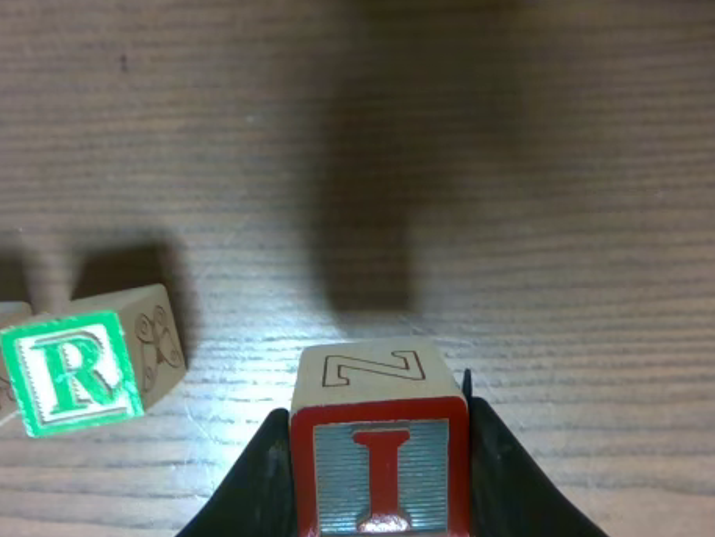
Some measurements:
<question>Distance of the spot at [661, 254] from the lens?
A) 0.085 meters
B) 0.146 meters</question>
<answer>B</answer>
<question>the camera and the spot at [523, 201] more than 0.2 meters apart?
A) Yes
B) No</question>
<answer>B</answer>
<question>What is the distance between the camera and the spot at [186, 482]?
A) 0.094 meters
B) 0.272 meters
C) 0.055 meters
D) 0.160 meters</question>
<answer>D</answer>
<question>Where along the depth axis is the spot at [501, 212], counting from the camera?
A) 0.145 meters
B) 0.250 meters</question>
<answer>A</answer>
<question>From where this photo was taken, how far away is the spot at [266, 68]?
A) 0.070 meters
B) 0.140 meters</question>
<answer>B</answer>
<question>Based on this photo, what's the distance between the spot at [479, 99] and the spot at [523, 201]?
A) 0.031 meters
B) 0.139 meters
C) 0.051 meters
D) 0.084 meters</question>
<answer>A</answer>
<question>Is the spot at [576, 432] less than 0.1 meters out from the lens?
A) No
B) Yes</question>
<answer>A</answer>
